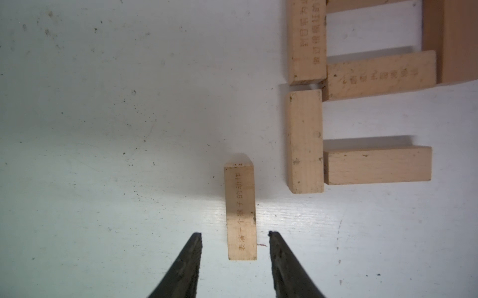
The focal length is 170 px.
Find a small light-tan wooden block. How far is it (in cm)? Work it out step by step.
Position in the image: (402, 164)
Edges: (377, 148), (379, 182)
Size in the image = √((379 − 377)² + (182 − 148)²) = 34 px
Real size ≈ 2.4 cm
Depth = focal length × real size ÷ size in the image = 170 × 2.4 ÷ 34 = 12.0 cm
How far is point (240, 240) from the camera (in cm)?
13.6
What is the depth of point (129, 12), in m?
0.141
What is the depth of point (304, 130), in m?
0.128
